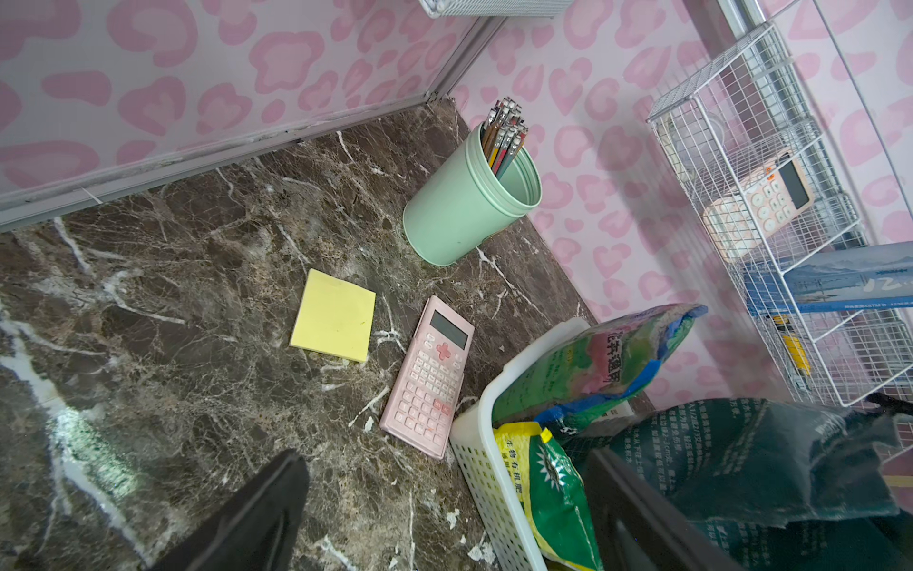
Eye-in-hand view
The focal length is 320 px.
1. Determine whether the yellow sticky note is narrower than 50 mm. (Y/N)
N
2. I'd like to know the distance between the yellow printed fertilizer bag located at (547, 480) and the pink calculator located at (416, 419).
roughly 137 mm
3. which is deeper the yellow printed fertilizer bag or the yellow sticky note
the yellow sticky note
